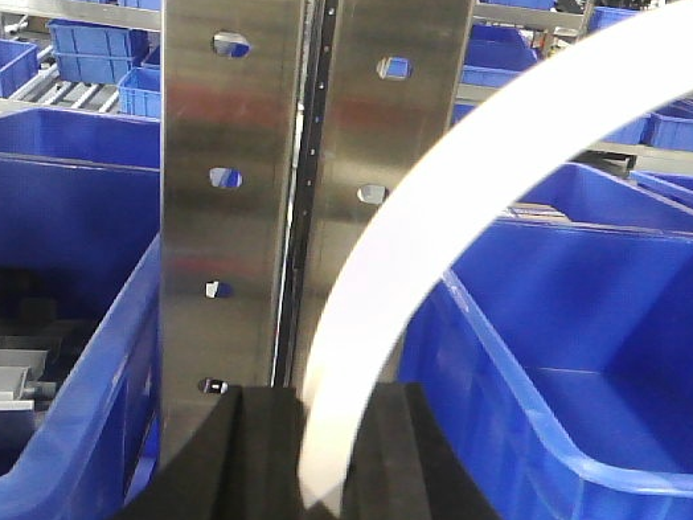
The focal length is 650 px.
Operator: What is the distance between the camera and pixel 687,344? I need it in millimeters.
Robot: Approximately 692 millimeters
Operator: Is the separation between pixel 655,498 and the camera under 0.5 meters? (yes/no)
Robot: Yes
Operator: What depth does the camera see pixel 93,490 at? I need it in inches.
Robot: Approximately 9.8 inches
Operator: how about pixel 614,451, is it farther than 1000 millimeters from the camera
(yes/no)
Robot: No
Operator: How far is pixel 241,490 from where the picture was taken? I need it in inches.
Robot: Approximately 3.6 inches
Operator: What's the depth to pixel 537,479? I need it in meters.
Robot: Approximately 0.319 meters
